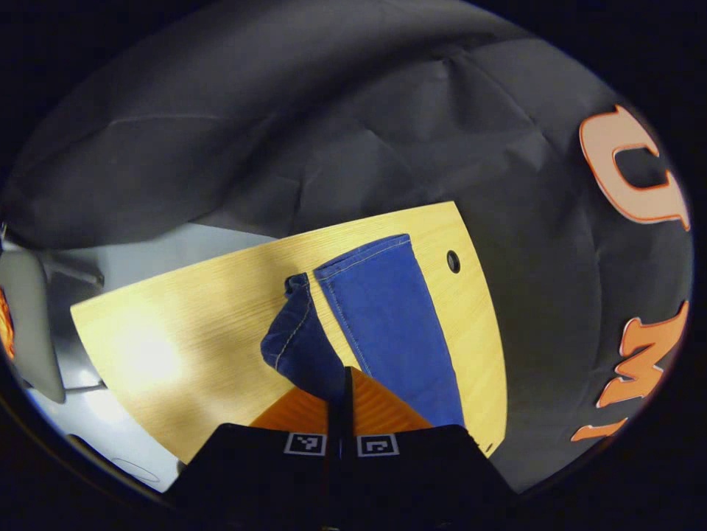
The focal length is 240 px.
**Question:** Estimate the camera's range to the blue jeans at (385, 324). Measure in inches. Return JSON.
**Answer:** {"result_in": 13.4}

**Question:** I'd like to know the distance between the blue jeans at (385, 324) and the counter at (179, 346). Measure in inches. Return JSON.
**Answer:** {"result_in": 10.9}

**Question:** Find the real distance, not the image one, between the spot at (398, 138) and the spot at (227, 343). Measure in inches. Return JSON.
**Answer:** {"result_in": 26.1}

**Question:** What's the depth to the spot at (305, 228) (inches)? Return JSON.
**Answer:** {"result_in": 39.4}

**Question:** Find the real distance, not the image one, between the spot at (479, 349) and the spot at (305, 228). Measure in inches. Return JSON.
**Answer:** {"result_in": 33.3}

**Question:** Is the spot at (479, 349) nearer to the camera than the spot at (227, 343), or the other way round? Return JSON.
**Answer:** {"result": "spot at (227, 343)"}

